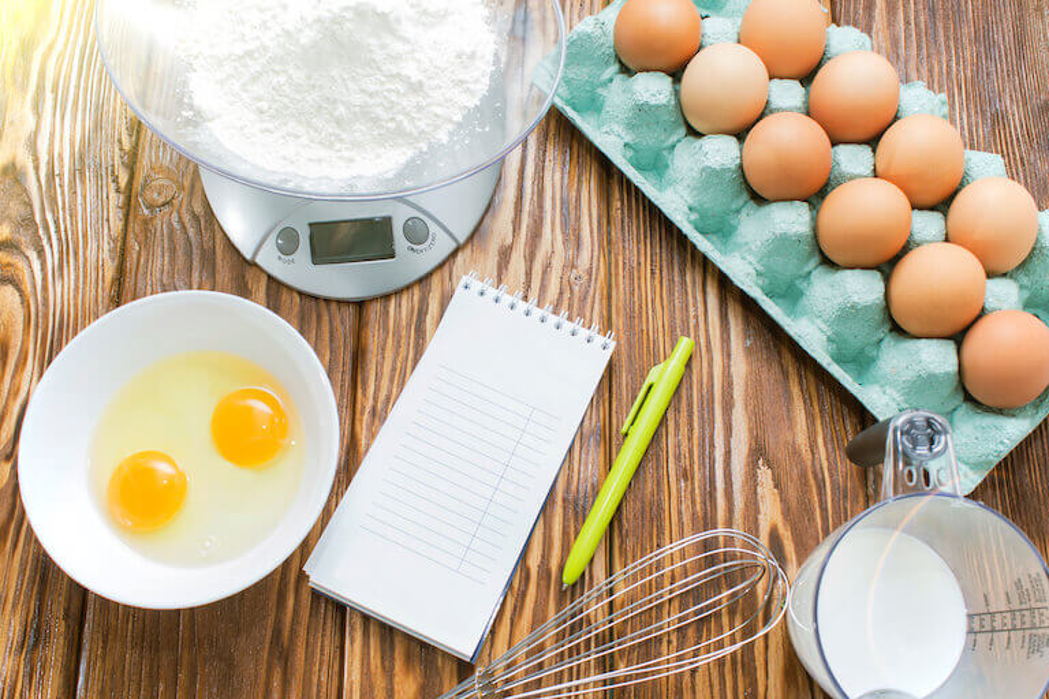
Edge to edge, how wide is the pen clip located at 642,396 in cm?
0.5 cm
What depth would a depth sensor at the camera report for the spiral notepad located at 462,468?
[a] 160.7 cm
[b] 92.9 cm
[c] 53.7 cm
c
To grasp the green pen located at 627,455, what opening width is needed?
[a] 1.0 cm
[b] 2.2 cm
a
Not the length, the width: how wide is the white ceramic bowl located at 92,395?
[a] 65.1 cm
[b] 15.2 cm
[c] 7.3 cm
[d] 31.4 cm
b
dist the pen clip located at 642,396 to the green pen located at 627,455?
[a] 1.7 cm
[b] 3.2 cm
[c] 6.1 cm
[d] 11.5 cm
b
Determine whether the brown egg located at 863,223 is wider than 7.1 cm.
[a] Yes
[b] No
b
